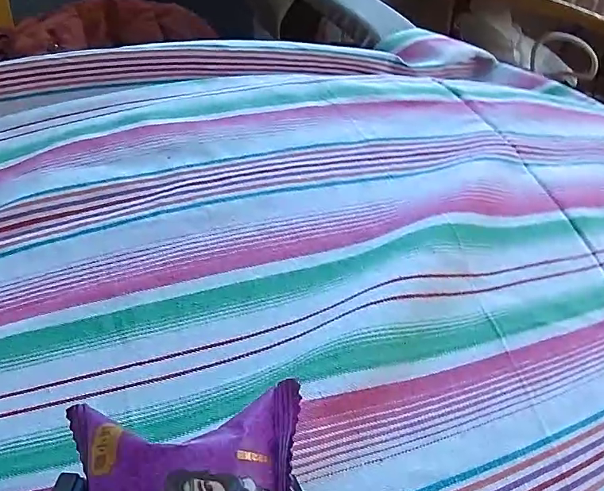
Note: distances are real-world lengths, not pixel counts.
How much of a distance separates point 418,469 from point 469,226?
0.421ft

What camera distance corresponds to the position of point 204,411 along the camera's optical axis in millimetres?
151

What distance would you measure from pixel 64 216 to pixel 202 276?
7.4cm

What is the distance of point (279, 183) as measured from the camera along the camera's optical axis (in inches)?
9.25

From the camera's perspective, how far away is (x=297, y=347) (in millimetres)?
173

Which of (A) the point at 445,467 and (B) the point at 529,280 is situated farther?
(B) the point at 529,280

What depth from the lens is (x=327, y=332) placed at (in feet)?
0.591

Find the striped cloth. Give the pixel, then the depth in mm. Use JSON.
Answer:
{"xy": [257, 245], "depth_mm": 205}

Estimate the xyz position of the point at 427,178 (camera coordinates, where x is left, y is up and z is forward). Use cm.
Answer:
(-6.8, 3.8, 25.7)

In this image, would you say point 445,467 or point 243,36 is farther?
point 243,36

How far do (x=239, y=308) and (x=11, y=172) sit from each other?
5.81 inches

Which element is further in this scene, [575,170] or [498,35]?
[498,35]

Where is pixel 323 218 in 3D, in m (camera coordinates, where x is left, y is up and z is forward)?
(-0.010, 0.012, 0.222)

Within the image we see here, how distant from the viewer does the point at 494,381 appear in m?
0.177

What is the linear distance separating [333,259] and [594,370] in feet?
0.430

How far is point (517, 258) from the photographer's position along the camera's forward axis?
0.745 feet

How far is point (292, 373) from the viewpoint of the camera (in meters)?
0.166

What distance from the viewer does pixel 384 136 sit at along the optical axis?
27.9cm
